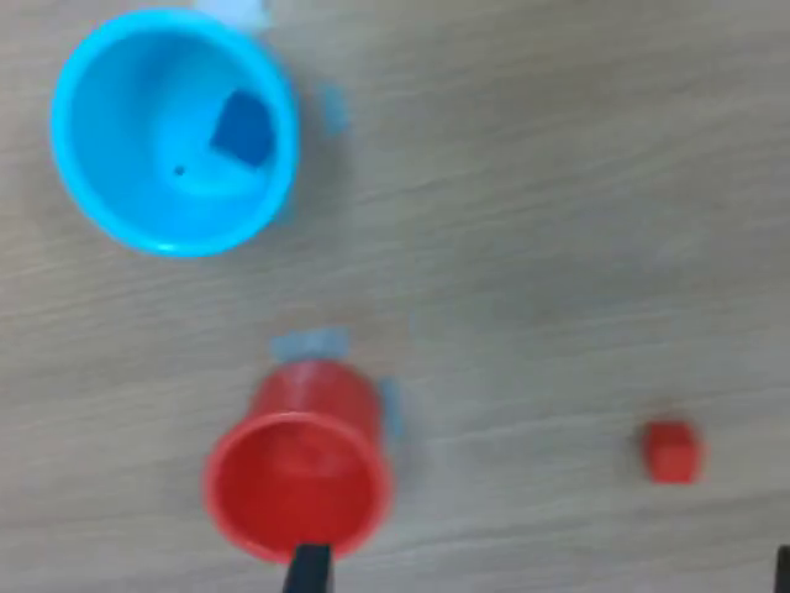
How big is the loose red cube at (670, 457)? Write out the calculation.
Actual span ≈ 3.7 cm
Endpoints: (670, 418), (670, 483)
Span in pixels = 483 - 418 = 65 px
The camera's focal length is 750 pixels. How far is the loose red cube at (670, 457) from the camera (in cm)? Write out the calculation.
Distance = focal length * actual span / span in pixels = 750 * 3.7 / 65 = 42.7 cm
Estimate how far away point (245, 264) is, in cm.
41.1
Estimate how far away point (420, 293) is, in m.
0.416
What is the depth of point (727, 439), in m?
0.449
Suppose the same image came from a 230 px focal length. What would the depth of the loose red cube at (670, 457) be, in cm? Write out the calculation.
Distance = focal length * actual span / span in pixels = 230 * 3.7 / 65 = 13.1 cm
